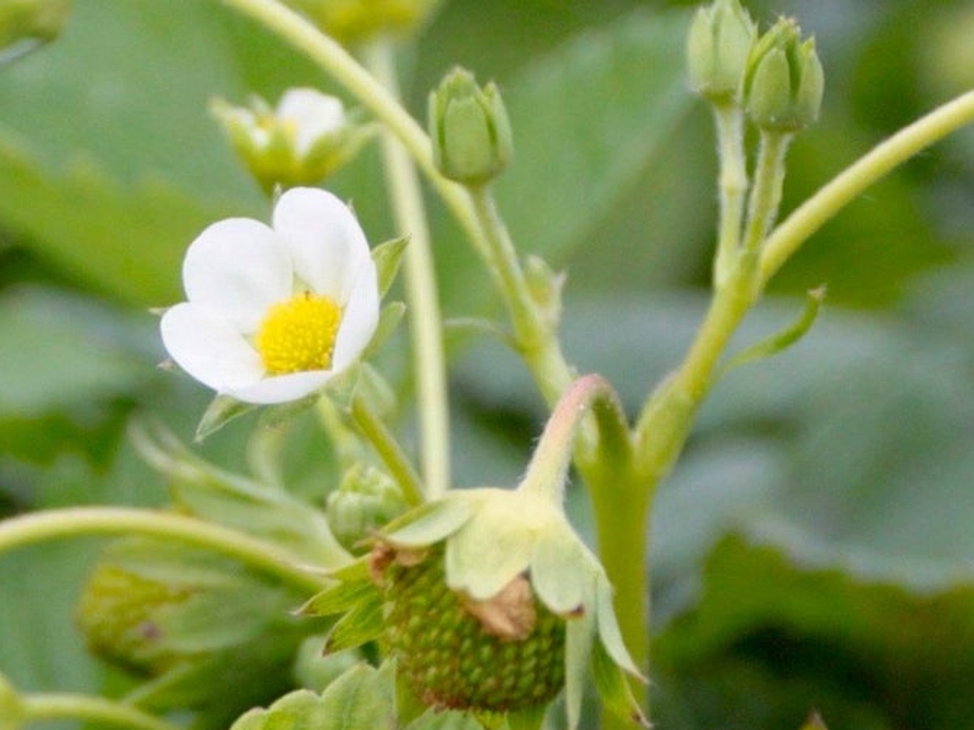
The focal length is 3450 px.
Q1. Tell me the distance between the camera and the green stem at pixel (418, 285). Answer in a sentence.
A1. The camera is 262 mm from the green stem at pixel (418, 285).

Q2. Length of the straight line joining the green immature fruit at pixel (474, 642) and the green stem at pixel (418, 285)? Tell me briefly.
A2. Around 47 mm.

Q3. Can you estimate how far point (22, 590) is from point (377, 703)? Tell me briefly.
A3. Estimated: 88 mm.

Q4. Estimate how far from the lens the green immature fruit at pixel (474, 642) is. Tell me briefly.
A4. Estimated at 225 mm.

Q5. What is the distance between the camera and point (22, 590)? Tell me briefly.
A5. About 305 mm.

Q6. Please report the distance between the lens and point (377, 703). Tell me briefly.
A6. Approximately 227 mm.

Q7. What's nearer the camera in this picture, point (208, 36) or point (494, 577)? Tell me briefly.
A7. Point (494, 577), by the look of it.

